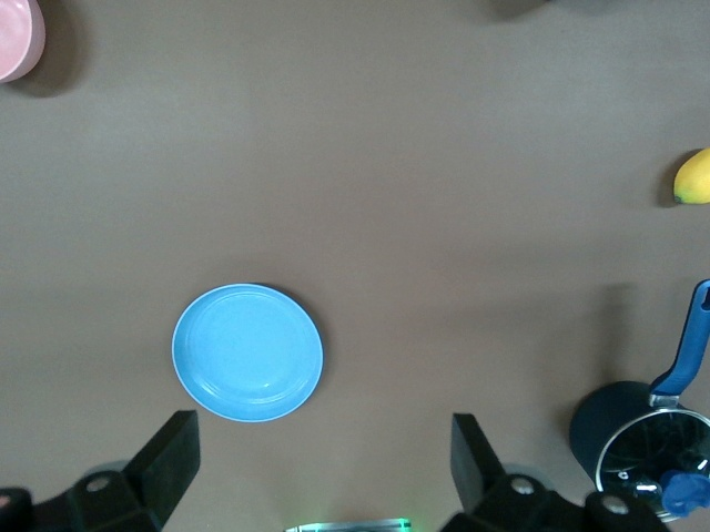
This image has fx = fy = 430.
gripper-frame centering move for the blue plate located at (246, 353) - Left 0.136 metres / down 0.105 metres.
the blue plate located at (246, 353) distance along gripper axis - 0.412 metres.
